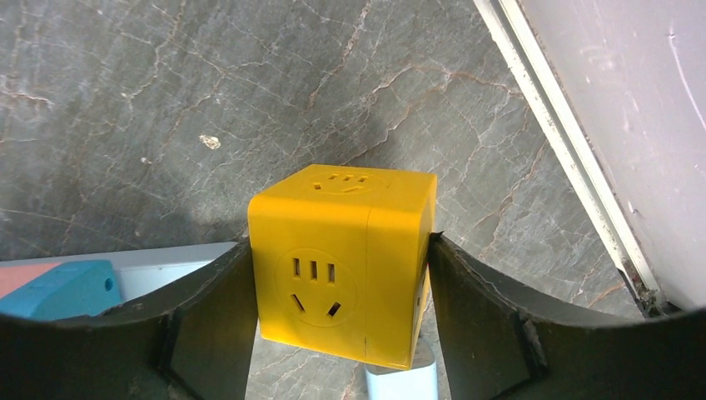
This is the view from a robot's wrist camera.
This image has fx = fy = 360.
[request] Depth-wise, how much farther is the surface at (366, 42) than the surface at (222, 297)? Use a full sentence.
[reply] In this image, the surface at (366, 42) is behind the surface at (222, 297) by roughly 3.4 inches.
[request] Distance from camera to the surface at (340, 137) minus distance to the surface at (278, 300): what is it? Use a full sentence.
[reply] The front-to-back separation from the surface at (278, 300) back to the surface at (340, 137) is 2.4 inches.
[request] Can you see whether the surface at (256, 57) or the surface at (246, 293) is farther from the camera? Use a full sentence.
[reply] Measured from the camera, the farther of the surface at (256, 57) and the surface at (246, 293) is the surface at (256, 57).
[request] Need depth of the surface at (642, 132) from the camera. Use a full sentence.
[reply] The camera sees the surface at (642, 132) at a depth of 8.3 inches.
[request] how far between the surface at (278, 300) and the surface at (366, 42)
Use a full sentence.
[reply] Taking depth into account, the surface at (278, 300) and the surface at (366, 42) are 5.1 inches apart.
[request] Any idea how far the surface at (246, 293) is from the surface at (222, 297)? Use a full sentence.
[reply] The Euclidean distance from the surface at (246, 293) to the surface at (222, 297) measures 0.9 inches.
